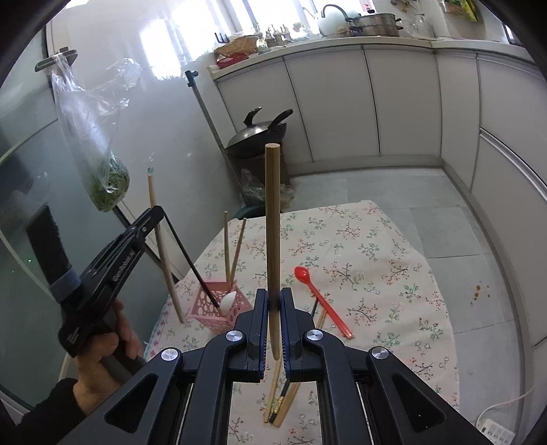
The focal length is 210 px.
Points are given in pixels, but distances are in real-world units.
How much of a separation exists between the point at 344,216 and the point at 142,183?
0.611 metres

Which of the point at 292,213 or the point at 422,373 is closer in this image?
the point at 422,373

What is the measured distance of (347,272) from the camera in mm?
392

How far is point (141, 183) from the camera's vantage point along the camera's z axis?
1.827 feet

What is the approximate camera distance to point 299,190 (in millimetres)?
1152

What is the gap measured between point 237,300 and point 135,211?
1.128 ft

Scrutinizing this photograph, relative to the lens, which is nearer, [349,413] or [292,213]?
[349,413]

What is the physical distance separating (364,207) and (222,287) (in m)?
0.393

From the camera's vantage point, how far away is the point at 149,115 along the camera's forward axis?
1.813 ft

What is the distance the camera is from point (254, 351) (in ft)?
0.230

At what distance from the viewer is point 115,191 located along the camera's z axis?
10.74 inches

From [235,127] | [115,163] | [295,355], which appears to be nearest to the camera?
[295,355]

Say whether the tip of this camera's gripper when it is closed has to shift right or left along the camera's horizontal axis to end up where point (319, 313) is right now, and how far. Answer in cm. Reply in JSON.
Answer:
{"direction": "right", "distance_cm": 7.9}

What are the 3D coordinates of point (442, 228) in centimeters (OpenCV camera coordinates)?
(69.9, -5.0, 67.6)

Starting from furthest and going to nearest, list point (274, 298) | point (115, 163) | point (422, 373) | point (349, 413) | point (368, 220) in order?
point (368, 220)
point (115, 163)
point (422, 373)
point (274, 298)
point (349, 413)

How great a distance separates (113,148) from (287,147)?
0.926 m

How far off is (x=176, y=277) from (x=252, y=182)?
0.615 meters

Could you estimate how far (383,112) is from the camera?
33.00 inches

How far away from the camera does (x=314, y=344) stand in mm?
69

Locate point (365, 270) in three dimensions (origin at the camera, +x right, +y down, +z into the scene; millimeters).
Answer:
(177, 57, 383)

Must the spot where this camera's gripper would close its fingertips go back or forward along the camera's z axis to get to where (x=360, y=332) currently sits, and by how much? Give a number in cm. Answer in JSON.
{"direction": "forward", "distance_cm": 18.0}

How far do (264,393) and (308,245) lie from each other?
0.323 meters

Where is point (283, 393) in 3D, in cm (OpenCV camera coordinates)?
(1.4, 24.2, 27.2)

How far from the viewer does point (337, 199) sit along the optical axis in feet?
3.312

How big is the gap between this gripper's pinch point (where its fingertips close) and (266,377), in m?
0.258

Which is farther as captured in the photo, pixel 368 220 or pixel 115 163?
pixel 368 220

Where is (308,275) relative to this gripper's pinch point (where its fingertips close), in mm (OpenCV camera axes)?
(67, 33, 286)
